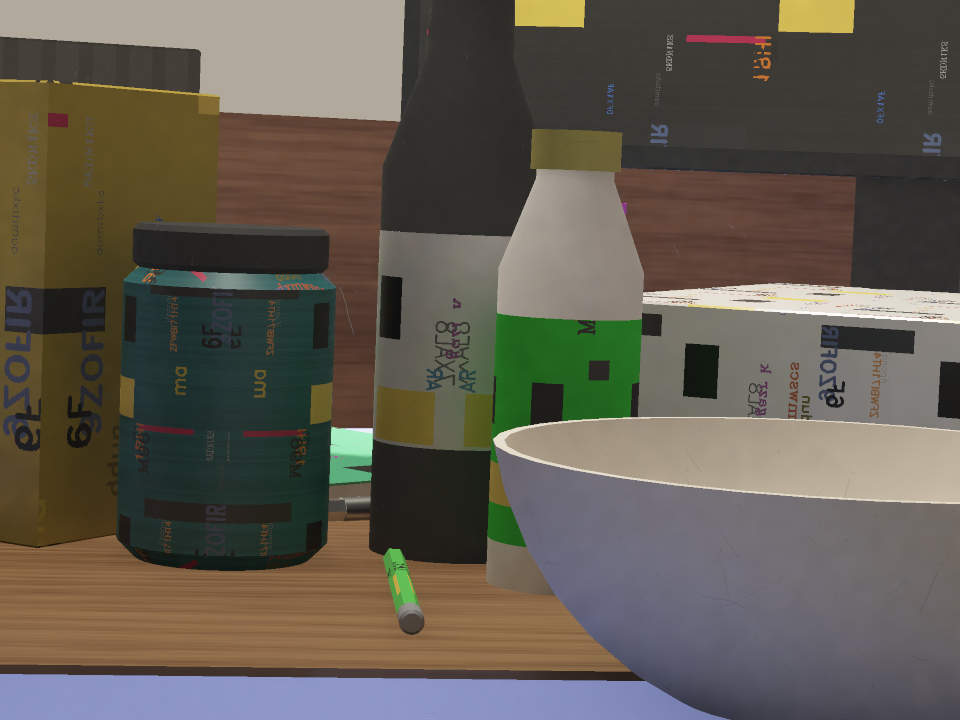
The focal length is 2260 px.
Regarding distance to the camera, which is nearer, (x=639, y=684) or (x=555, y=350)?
(x=639, y=684)

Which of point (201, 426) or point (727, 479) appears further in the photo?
point (201, 426)

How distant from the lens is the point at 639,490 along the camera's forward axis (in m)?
0.53

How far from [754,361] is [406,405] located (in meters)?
0.13

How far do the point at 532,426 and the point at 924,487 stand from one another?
0.404 feet

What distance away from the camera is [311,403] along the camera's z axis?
763mm

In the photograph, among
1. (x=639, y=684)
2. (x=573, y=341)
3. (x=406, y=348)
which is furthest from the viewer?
(x=406, y=348)

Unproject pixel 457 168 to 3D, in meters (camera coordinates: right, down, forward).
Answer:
(-0.008, -0.066, 0.779)

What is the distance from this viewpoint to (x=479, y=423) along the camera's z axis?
78.7 centimetres

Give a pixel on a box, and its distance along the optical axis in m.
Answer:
(73, 281), 0.792 m

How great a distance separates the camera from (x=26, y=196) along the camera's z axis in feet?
2.56

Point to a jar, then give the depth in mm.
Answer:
[226, 396], 747 mm

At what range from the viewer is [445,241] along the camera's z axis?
0.78 meters

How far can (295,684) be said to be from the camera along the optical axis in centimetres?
60.4

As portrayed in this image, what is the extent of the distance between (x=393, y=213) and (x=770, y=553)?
30.9 cm

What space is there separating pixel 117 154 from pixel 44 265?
0.05 meters

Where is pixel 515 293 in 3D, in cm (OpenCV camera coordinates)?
(1.2, -2.2, 73.7)

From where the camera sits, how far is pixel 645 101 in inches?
46.45

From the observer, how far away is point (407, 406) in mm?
790
